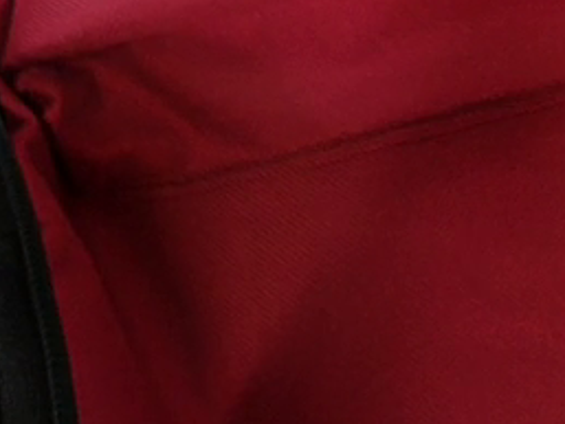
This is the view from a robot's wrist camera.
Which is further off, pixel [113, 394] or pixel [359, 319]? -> pixel [359, 319]
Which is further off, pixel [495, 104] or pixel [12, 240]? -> pixel [495, 104]
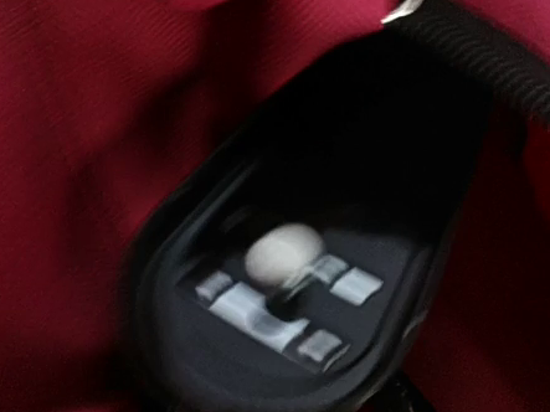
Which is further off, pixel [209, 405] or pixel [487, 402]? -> pixel [487, 402]
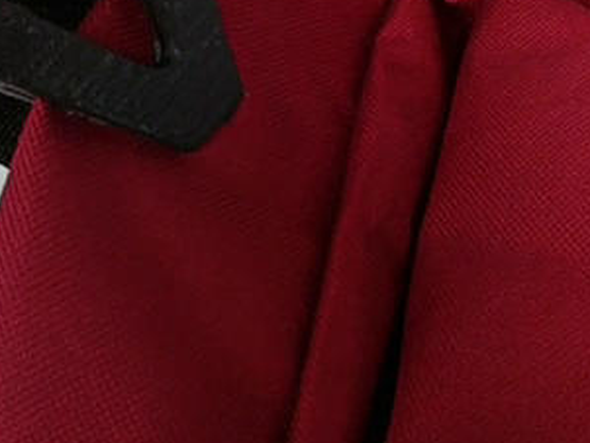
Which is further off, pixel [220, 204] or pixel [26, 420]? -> pixel [220, 204]
